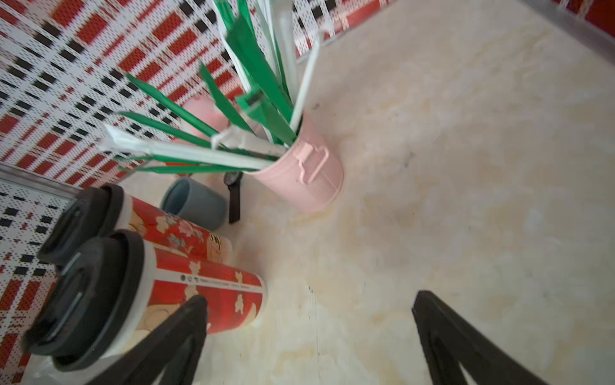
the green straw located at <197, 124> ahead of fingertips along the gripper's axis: 6.3in
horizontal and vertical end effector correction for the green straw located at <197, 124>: left: 4.6in, up: 1.7in
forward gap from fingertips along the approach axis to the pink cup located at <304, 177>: 6.0in
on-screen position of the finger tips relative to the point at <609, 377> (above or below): above
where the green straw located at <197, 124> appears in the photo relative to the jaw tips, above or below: above
